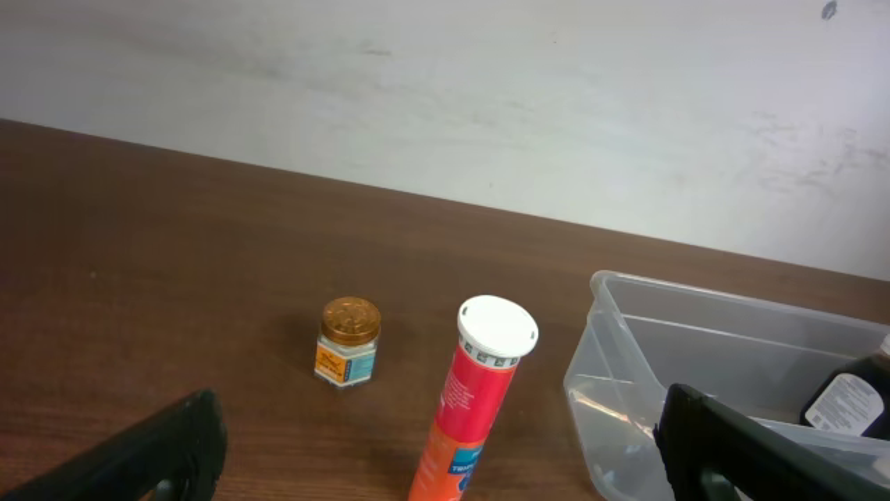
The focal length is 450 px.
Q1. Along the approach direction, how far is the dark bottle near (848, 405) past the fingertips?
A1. 7.3 in

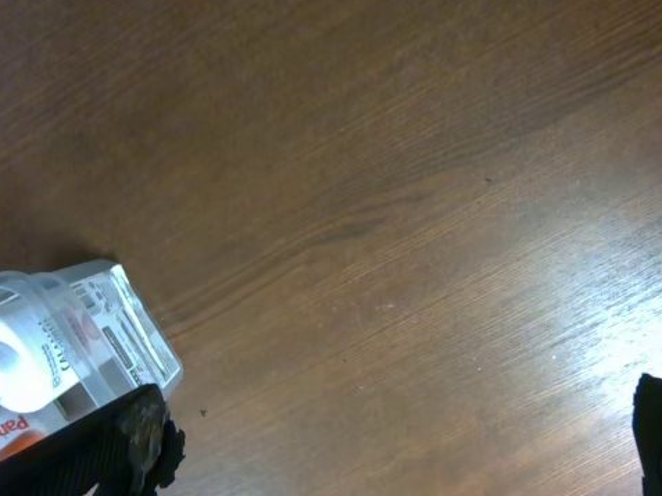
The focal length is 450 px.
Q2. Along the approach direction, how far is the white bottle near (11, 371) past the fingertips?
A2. 4.7 in

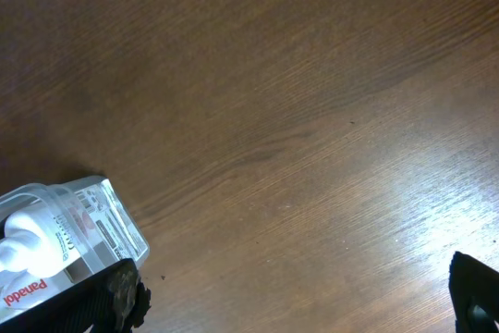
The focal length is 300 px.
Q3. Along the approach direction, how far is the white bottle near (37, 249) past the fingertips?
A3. 4.7 in

